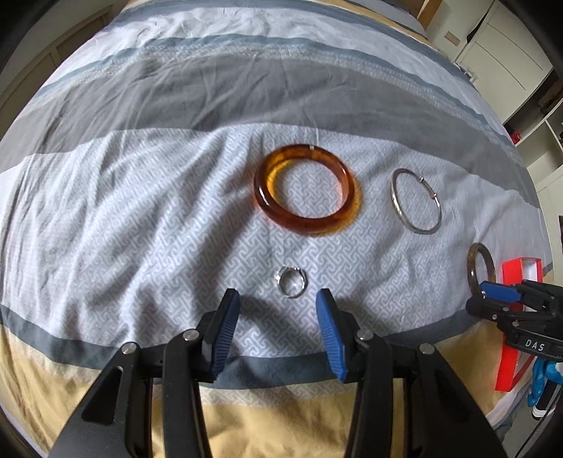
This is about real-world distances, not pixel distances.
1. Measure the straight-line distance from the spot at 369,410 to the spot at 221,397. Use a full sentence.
The straight-line distance between the spot at 369,410 and the spot at 221,397 is 0.101 m.
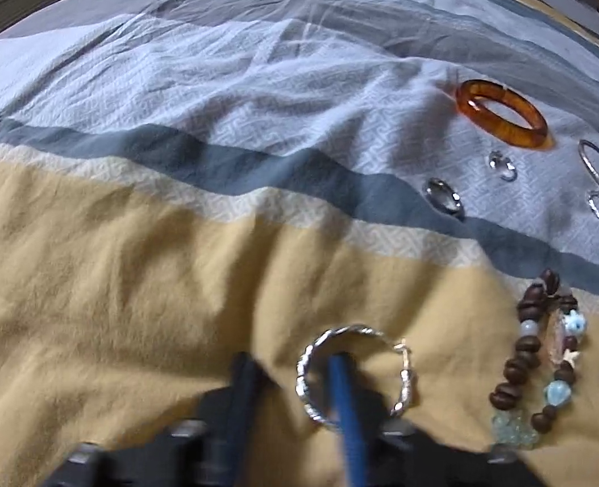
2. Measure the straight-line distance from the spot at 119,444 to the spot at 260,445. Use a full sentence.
The straight-line distance between the spot at 119,444 and the spot at 260,445 is 0.045 m.
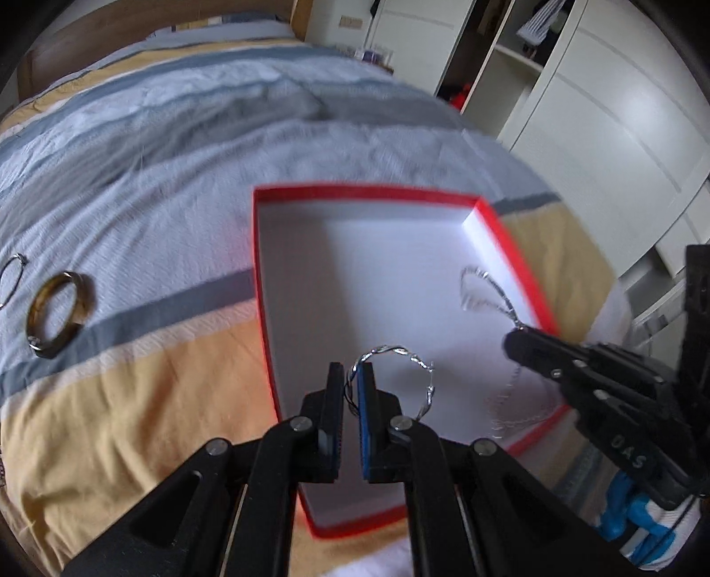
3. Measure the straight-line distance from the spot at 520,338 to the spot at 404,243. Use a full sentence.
The straight-line distance between the spot at 520,338 and the spot at 404,243 is 0.127 m.
